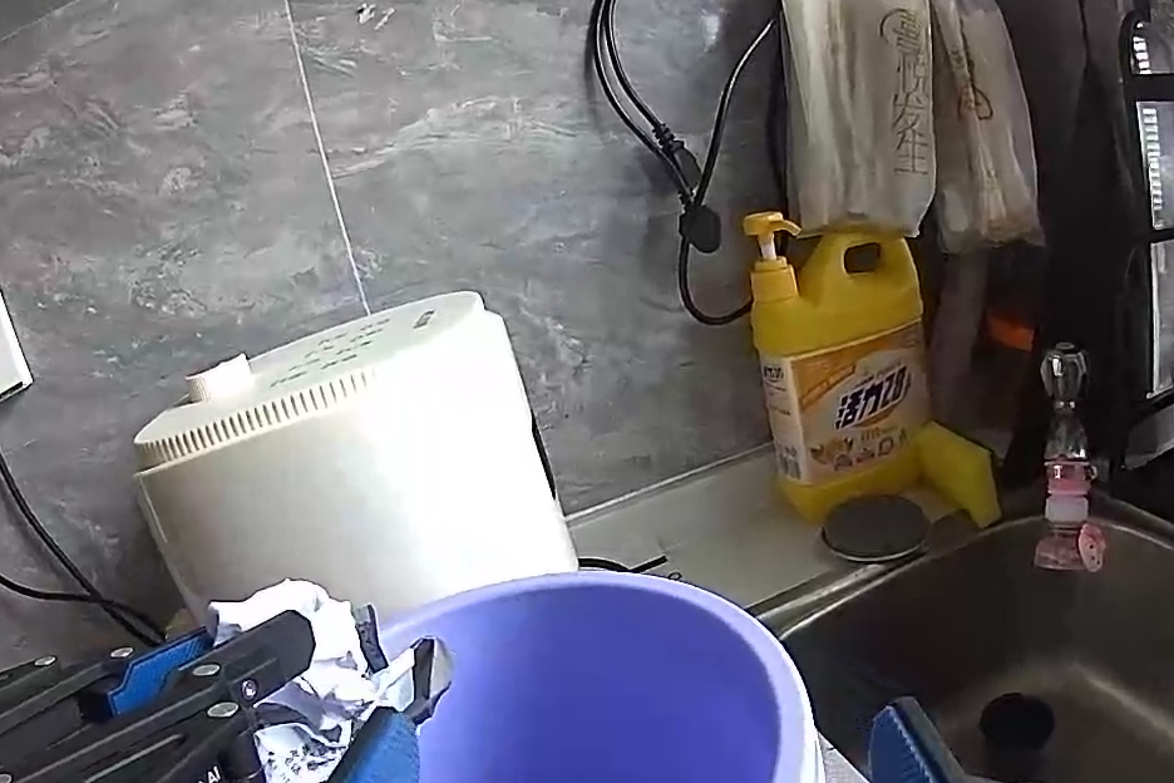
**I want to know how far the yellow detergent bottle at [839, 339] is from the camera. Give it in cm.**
approx. 54.9 centimeters

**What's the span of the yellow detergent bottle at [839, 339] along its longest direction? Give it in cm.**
approx. 20.7 centimeters

